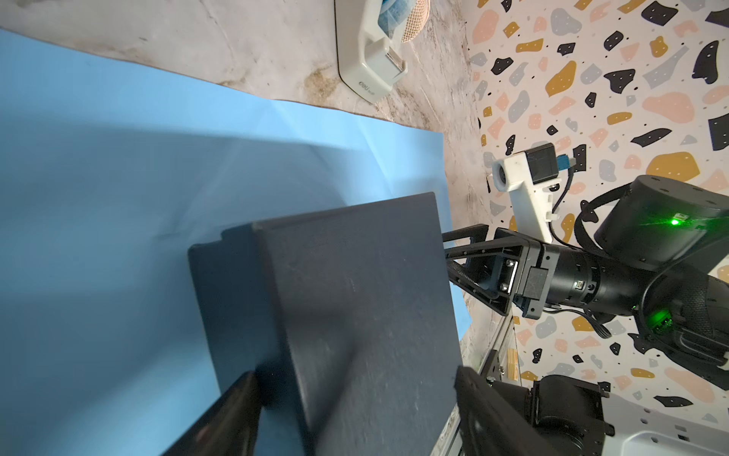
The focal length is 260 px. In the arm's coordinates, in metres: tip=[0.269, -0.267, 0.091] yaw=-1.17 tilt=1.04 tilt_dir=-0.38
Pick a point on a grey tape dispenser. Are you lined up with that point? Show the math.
Grey tape dispenser: pixel (370, 59)
Where the gripper would land if lowered vertically: (348, 386)
Gap right in the picture ≈ 0.064 m
Gap up in the picture ≈ 0.208 m
Picture right, in the arm's axes = (cos(yaw), sin(yaw)) = (cos(-1.17), sin(-1.17)) = (0.390, -0.921)
Picture up, in the arm's axes = (-sin(yaw), cos(yaw)) = (0.921, 0.390)
Move = gap right × picture right + gap up × picture up = 0.064 × (0.390, -0.921) + 0.208 × (0.921, 0.390) = (0.217, 0.022) m
New position = tip + move = (0.269, -0.267) + (0.217, 0.022) = (0.486, -0.245) m
Length of the move = √(0.217² + 0.022²) = 0.218 m
Lined up (within 0.02 m)? 0.218 ≥ 0.02, so no
